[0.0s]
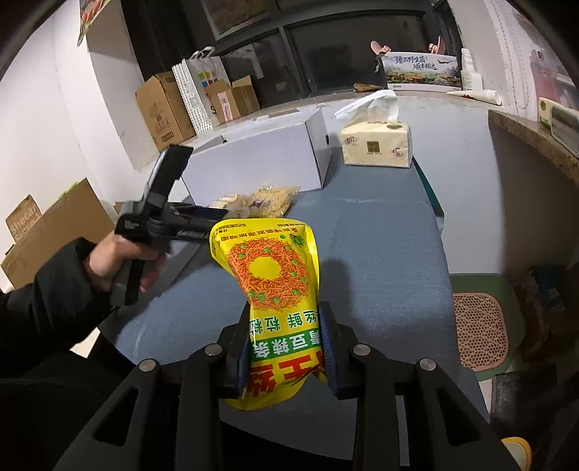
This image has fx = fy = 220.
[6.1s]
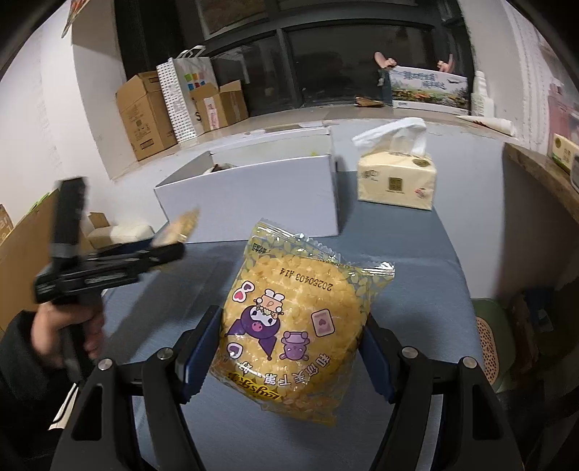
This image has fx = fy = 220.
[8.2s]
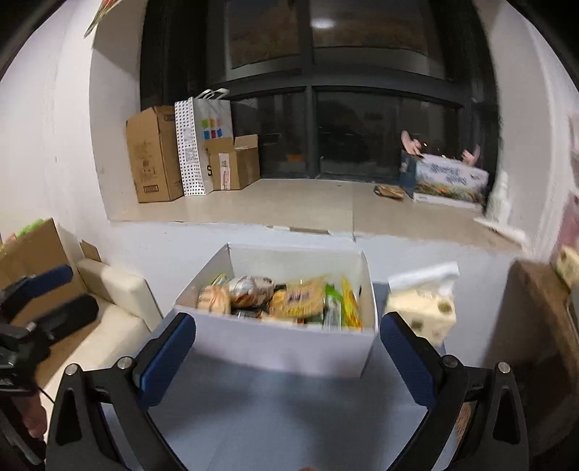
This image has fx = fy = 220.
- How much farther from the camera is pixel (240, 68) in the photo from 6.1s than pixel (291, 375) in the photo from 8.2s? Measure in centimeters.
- 49.0 centimetres.
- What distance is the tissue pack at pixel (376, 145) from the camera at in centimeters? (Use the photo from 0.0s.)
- 35.2 centimetres.
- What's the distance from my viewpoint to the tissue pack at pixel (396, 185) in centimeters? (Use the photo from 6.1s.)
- 31.6 centimetres.
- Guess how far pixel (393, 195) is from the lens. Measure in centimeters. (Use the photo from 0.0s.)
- 30.0 centimetres.
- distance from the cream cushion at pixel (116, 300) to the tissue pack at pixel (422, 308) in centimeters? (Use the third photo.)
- 113.4 centimetres.
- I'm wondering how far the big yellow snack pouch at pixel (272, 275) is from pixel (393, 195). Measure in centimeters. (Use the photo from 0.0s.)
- 26.7 centimetres.
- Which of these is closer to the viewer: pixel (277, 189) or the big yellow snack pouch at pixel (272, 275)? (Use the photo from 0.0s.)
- The big yellow snack pouch at pixel (272, 275).
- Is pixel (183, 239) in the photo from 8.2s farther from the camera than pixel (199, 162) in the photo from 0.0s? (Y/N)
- Y.
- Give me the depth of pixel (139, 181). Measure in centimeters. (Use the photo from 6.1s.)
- 68.8 centimetres.
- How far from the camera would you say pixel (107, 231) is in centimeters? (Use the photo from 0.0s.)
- 78.5 centimetres.
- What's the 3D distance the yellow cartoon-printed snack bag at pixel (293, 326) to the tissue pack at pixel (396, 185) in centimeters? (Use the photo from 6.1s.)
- 32.0 centimetres.
